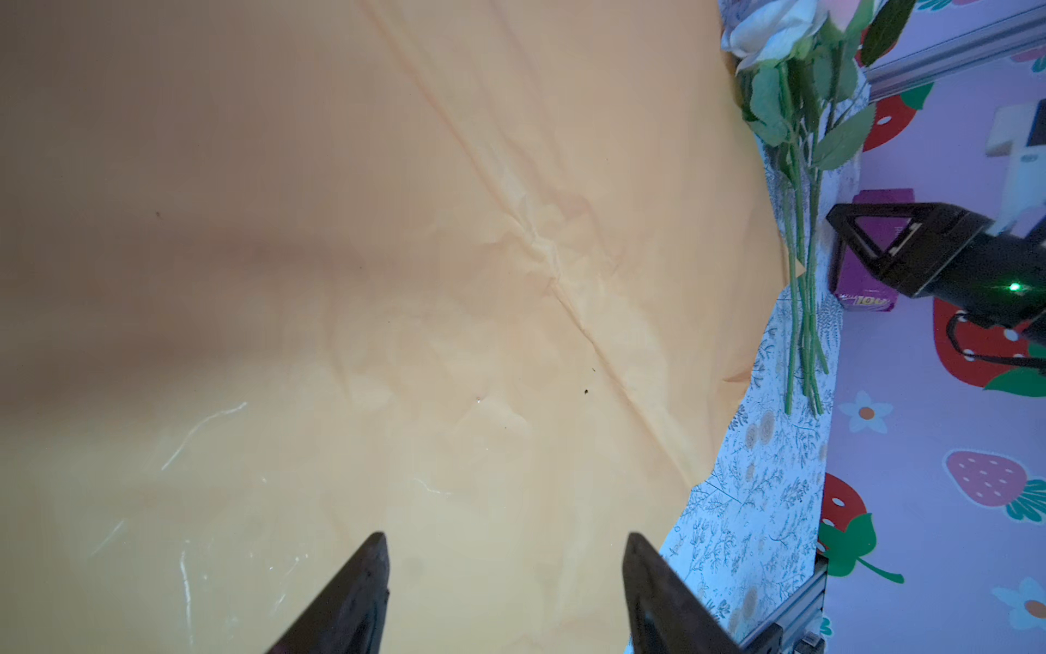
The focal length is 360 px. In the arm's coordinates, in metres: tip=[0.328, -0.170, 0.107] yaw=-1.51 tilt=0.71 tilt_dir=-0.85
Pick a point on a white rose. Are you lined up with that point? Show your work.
White rose: at (775, 23)
Where the gripper would land if lowered straight down: (390, 447)
Error right in the image ≈ 0.284 m
Error up in the image ≈ 0.266 m
Image right, in the arm's axes = (cos(yaw), sin(yaw)) = (cos(-1.51), sin(-1.51)) = (0.061, -0.998)
Image up, in the arm's axes = (-sin(yaw), cos(yaw)) = (0.998, 0.061)
Move = error right × image right + error up × image up = 0.284 × (0.061, -0.998) + 0.266 × (0.998, 0.061) = (0.283, -0.267) m
Goal = tip + move = (0.328, -0.170) + (0.283, -0.267) = (0.611, -0.437) m
Distance to move = √(0.283² + (-0.267)²) = 0.389 m
Lined up (within 0.02 m)? 0.389 ≥ 0.02, so no
